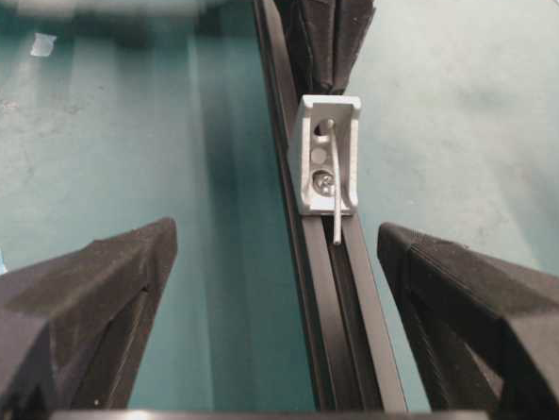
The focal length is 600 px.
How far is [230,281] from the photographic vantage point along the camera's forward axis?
0.702 ft

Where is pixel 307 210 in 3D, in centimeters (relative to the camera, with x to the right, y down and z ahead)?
(0.9, 0.0, 19.1)

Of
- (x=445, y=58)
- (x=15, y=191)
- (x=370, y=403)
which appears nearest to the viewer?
(x=370, y=403)

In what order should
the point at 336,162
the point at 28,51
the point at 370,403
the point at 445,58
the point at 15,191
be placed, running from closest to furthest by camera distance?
the point at 370,403
the point at 336,162
the point at 15,191
the point at 28,51
the point at 445,58

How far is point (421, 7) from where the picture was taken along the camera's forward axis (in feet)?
1.20

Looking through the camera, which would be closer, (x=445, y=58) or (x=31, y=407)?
(x=31, y=407)

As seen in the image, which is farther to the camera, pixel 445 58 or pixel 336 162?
pixel 445 58

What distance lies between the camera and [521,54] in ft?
1.14

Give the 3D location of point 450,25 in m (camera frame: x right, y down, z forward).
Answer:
(0.101, -0.109, 0.356)

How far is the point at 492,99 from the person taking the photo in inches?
12.38

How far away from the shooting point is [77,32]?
0.954 ft

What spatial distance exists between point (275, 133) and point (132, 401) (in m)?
0.11

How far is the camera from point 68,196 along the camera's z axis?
22.6 cm

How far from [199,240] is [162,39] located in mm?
126

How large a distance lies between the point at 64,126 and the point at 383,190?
13.7 centimetres

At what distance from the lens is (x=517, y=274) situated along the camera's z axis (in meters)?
0.12

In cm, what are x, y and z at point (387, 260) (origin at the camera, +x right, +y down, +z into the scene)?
(2.9, 1.3, 16.1)

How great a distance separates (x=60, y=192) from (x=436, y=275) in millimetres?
155

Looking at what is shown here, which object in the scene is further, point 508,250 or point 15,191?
point 508,250

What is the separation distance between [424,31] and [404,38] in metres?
0.02

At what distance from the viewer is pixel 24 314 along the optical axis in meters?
0.09

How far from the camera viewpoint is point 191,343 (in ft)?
0.65

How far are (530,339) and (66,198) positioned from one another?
0.592ft
